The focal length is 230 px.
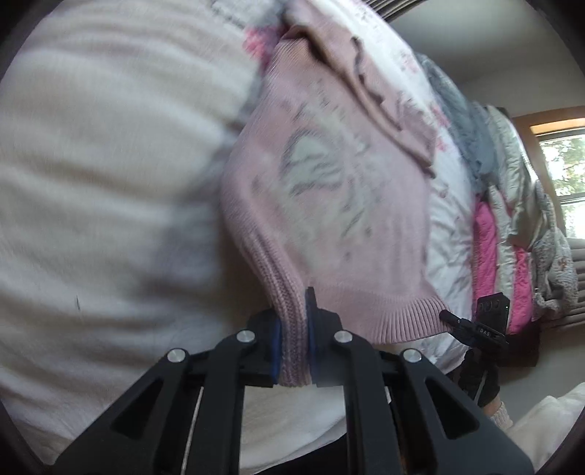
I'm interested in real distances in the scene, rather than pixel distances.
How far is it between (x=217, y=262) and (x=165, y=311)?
0.046 m

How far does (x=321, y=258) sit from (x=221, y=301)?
10.4cm

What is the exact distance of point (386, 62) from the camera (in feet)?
1.433

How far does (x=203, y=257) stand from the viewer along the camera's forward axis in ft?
0.427

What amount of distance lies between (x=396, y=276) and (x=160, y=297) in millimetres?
307

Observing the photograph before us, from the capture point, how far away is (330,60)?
227 millimetres

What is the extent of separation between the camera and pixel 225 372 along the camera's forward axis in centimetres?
5.9

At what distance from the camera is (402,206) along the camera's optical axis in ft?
1.137

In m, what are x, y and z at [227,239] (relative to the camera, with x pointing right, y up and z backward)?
(-0.043, 0.000, -0.141)

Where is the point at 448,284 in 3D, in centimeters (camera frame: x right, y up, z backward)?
(42.9, -12.4, -50.6)

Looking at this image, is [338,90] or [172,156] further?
[338,90]

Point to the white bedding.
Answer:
(91,183)

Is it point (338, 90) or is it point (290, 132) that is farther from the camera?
point (338, 90)

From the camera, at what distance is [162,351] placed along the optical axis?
104 millimetres

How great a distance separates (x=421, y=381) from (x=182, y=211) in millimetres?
145

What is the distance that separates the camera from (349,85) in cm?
26.8

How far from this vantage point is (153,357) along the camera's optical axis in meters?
0.099
